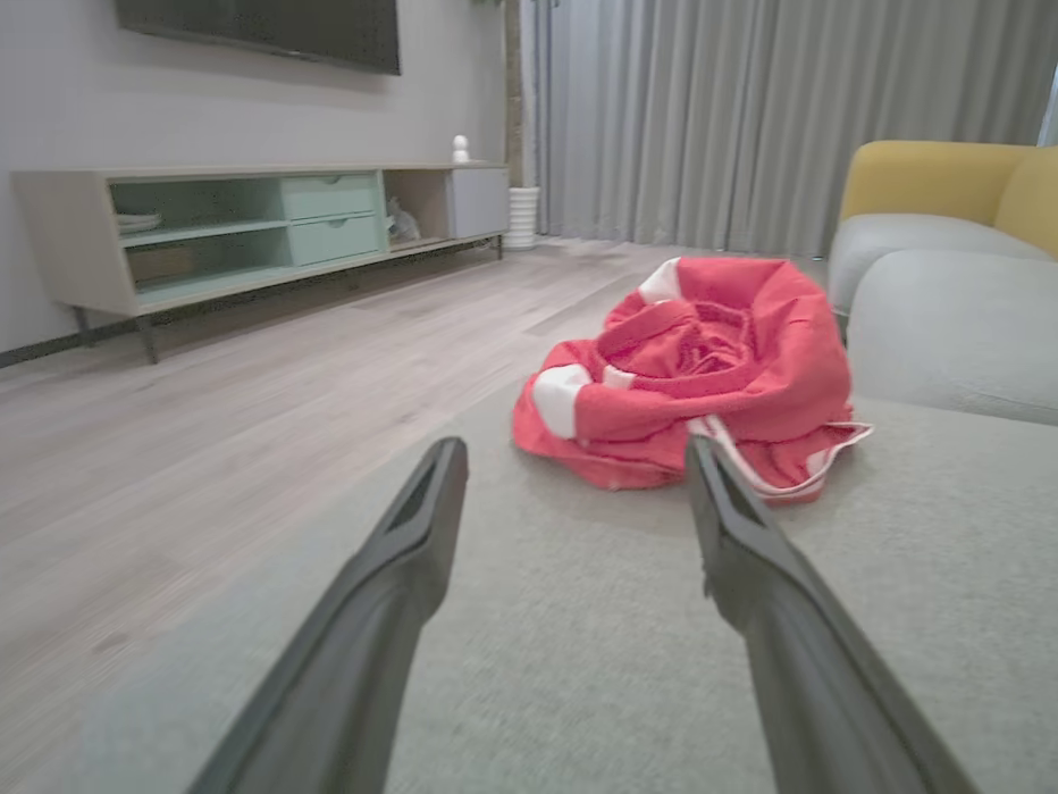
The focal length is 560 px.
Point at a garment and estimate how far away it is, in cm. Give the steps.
Position in the image: (691, 368)
Edge pixels: (544, 361), (850, 387)
Span in pixels = sqrt((850 - 544)^2 + (387 - 361)^2) = 307 px
Physical span: about 19.0 cm
Depth = focal length * physical span / span in pixels = 560 * 19.0 / 307 = 34.7 cm
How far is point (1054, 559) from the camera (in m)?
0.263
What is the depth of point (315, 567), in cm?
27.5
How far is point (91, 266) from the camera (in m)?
1.417
